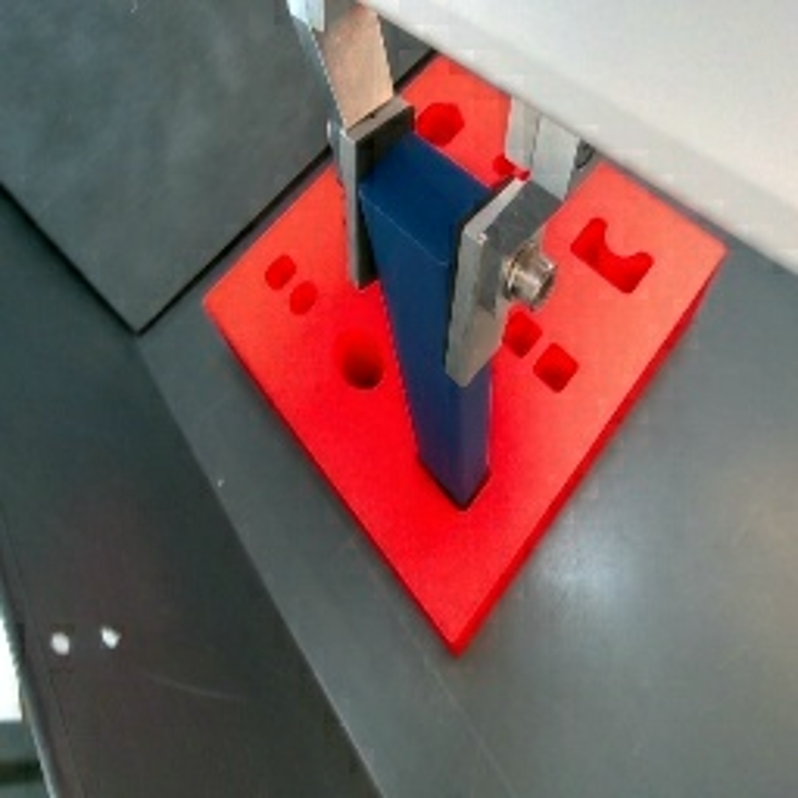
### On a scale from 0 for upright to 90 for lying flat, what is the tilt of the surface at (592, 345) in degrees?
90 degrees

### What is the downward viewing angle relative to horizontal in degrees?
61 degrees

